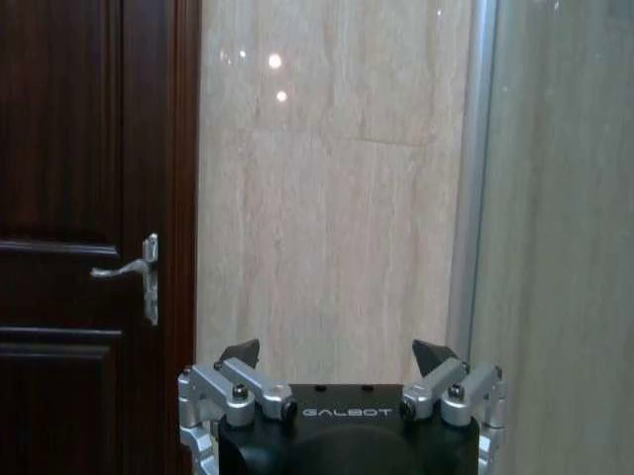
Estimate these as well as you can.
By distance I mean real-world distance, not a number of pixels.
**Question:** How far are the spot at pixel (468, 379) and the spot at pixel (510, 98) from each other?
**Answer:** 58.3 centimeters

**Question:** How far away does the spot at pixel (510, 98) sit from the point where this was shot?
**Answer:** 59.0 centimeters

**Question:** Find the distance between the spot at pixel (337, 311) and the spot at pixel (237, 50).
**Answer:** 39.2 centimeters

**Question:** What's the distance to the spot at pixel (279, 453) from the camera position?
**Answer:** 11.2 centimeters

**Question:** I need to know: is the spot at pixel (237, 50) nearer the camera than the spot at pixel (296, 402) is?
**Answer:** no

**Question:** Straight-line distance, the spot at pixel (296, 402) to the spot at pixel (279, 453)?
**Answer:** 1.7 centimeters

